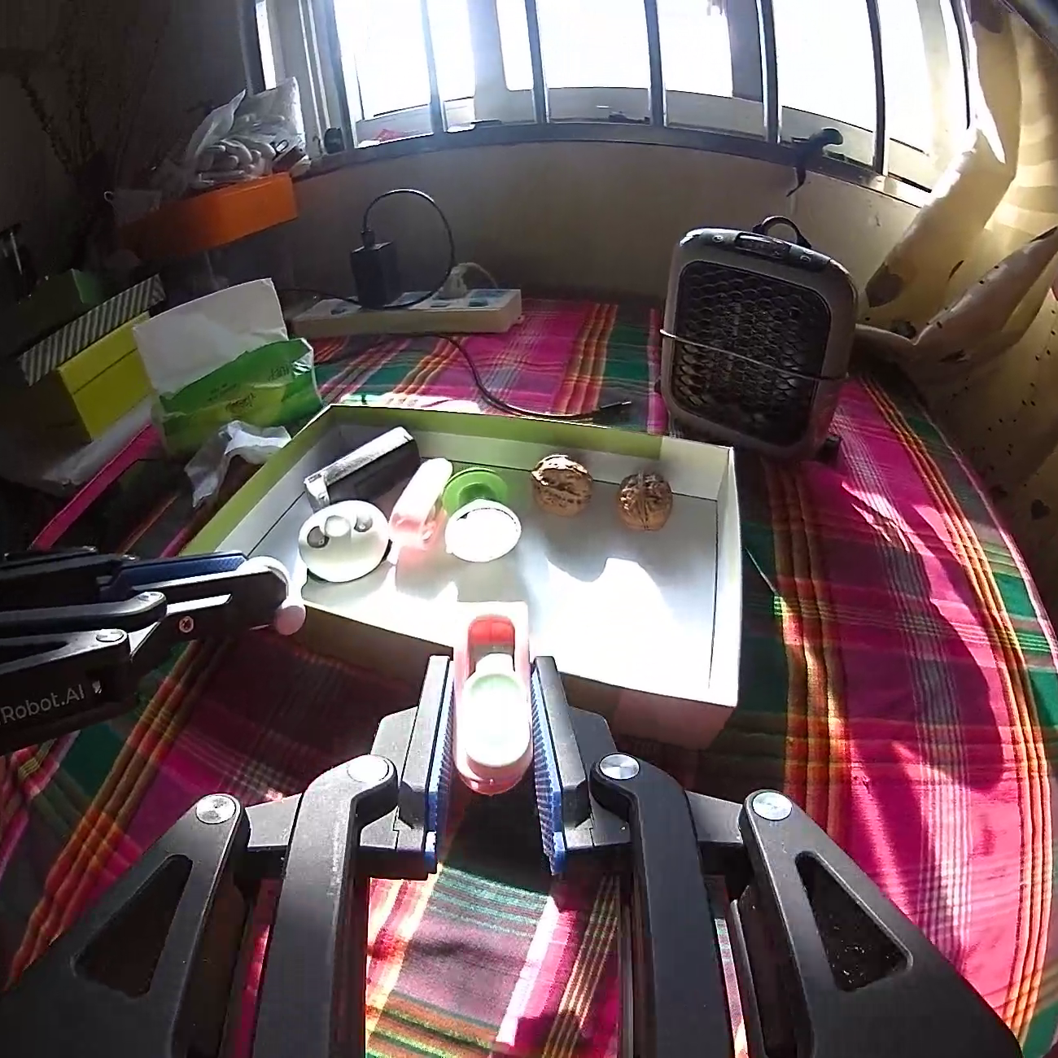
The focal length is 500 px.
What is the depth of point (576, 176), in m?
0.469
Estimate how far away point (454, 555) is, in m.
0.242
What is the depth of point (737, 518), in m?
0.192
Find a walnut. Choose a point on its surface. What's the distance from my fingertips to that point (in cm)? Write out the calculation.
Where the fingertips would meet: pixel (488, 684), depth ≈ 12.9 cm
Walnut: pixel (644, 497), depth ≈ 22.8 cm
Ahead = object depth - fingertip depth = 22.8 - 12.9 = 9.9 cm
Right of the fingertips ≈ 7.5 cm
Down from the fingertips ≈ -6.0 cm
Straight-line distance = √(ahead² + right² + down²) = √(9.9² + 7.5² + (-6.0)²) = 13.8 cm
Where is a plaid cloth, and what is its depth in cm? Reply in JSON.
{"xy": [902, 560], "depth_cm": 20.8}
